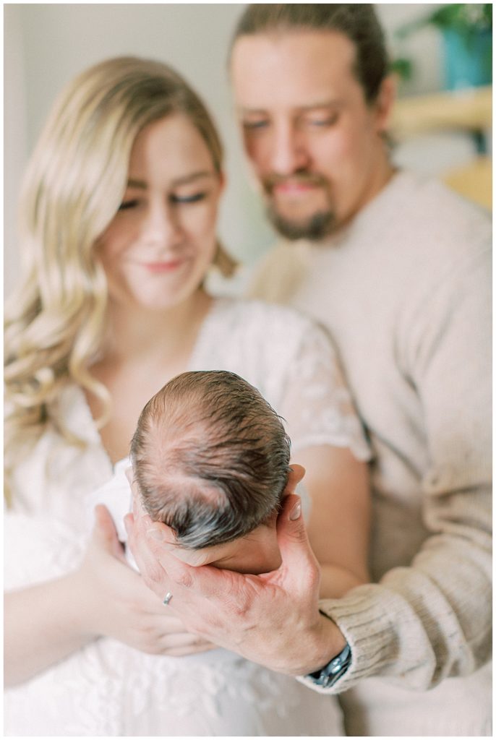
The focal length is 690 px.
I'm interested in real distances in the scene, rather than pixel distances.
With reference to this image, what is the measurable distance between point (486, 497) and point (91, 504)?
0.53 m

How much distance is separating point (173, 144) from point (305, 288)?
0.34 m

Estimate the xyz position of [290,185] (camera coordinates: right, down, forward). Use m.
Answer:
(0.06, -0.28, 1.04)

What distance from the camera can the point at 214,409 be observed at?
485 mm

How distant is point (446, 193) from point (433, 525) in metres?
0.50

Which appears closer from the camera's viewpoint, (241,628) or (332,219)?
(241,628)

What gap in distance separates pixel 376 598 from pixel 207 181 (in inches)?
22.0

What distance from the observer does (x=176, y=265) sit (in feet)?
2.98

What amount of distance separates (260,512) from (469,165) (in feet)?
3.58

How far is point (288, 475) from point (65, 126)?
60 cm

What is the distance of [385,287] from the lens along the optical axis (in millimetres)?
1021

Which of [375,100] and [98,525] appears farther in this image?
[375,100]

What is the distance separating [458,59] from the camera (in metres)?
1.29

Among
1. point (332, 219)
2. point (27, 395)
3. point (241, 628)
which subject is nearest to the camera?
point (241, 628)

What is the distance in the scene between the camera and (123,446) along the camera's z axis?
645 millimetres

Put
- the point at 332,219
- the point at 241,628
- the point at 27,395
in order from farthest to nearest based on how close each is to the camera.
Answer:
1. the point at 332,219
2. the point at 27,395
3. the point at 241,628

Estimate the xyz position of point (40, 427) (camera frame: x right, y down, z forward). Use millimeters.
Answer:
(-274, 76, 913)

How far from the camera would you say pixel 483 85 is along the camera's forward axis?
128 centimetres

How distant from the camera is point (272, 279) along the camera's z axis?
1.18 m

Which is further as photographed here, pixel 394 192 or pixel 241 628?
pixel 394 192

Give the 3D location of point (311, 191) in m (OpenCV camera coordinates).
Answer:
(0.10, -0.27, 1.05)

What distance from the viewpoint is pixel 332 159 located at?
40.3 inches

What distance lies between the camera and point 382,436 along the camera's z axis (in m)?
1.01
